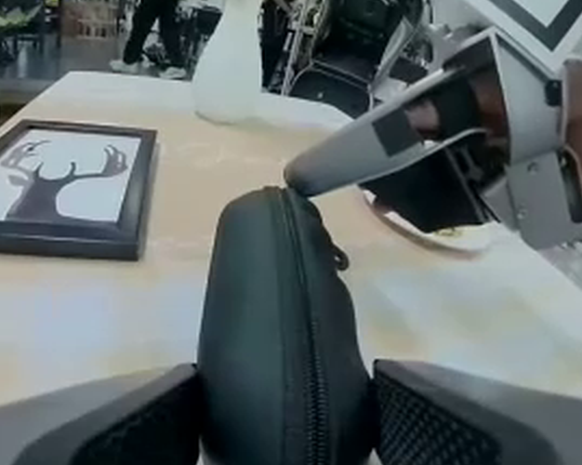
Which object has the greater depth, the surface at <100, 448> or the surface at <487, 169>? the surface at <487, 169>
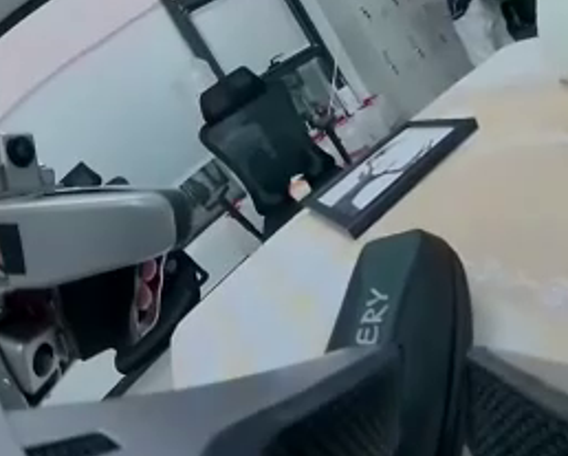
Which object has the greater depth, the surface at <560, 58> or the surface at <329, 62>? the surface at <329, 62>
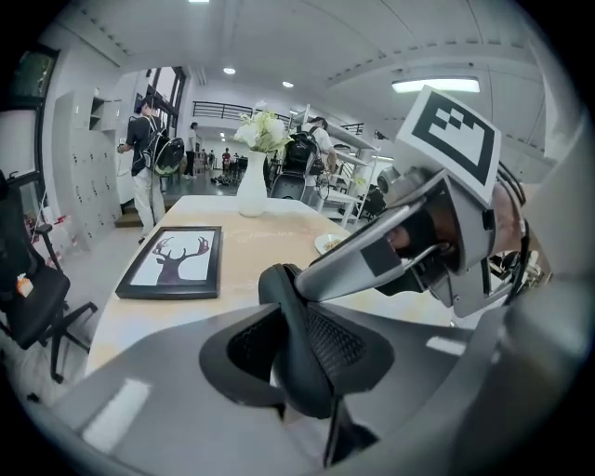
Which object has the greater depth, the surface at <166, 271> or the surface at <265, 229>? the surface at <265, 229>
